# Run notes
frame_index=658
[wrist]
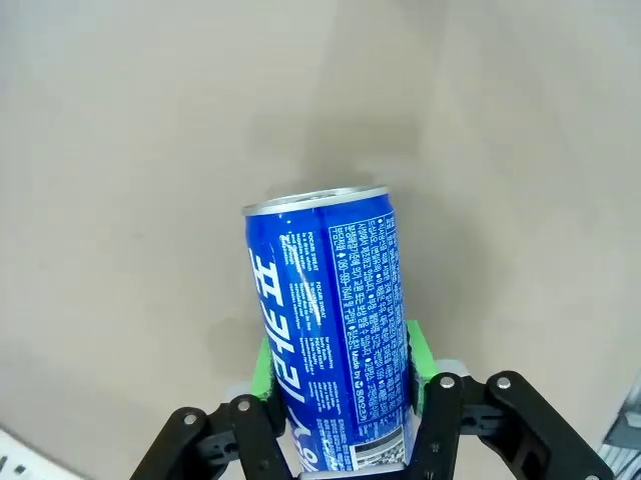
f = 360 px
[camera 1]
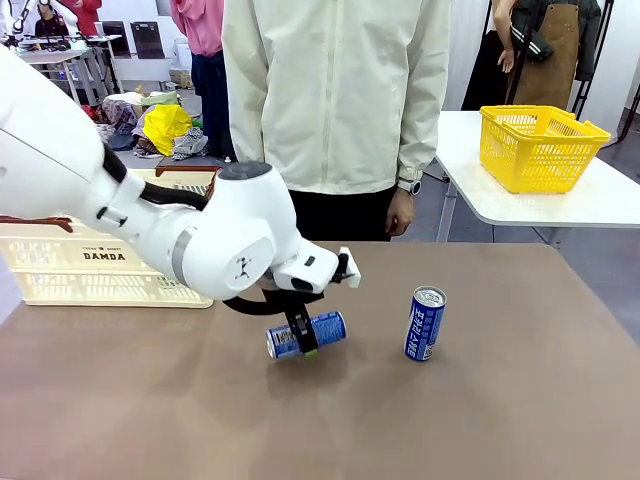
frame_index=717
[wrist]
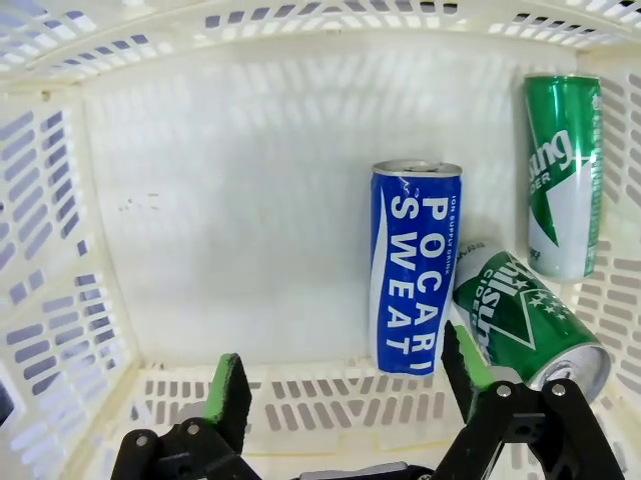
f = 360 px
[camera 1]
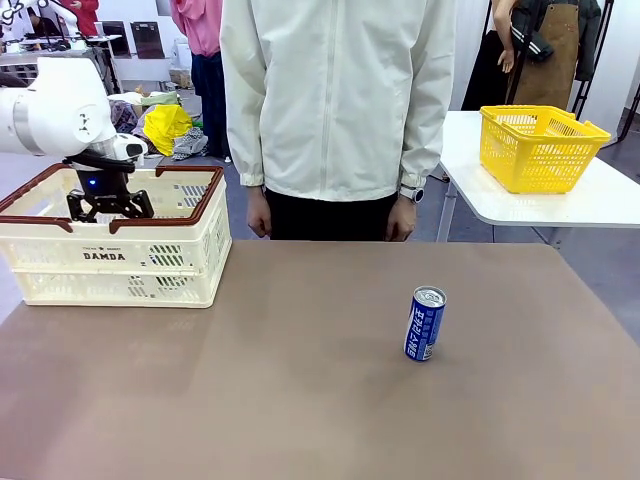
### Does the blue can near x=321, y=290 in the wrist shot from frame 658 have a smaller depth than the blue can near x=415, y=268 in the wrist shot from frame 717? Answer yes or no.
Yes

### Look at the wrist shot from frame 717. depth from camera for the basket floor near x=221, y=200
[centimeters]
About 23.3cm

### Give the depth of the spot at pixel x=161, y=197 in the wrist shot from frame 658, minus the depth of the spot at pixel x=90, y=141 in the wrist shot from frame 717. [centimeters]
-4.4cm

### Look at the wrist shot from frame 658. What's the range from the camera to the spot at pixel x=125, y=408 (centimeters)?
About 19.8cm

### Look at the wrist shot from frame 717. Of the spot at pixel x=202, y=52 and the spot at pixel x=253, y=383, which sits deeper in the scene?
The spot at pixel x=253, y=383

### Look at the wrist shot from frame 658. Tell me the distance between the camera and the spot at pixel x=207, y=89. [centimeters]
About 16.4cm

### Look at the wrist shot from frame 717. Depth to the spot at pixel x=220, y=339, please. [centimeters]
About 27.0cm

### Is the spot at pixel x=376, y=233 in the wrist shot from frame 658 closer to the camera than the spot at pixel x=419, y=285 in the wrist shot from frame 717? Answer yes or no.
Yes

